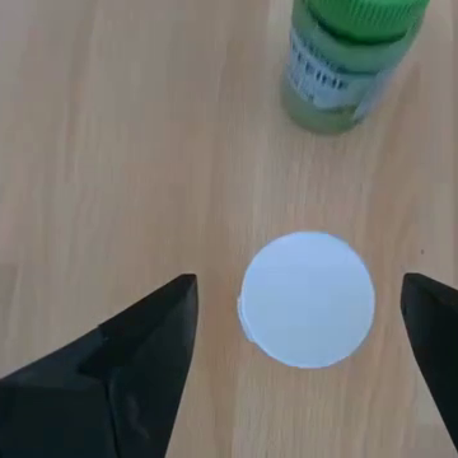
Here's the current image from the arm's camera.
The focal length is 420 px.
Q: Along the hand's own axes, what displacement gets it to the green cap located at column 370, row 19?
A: right 2.4cm, up 7.3cm, forward 6.0cm
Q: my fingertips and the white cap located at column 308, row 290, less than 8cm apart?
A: yes
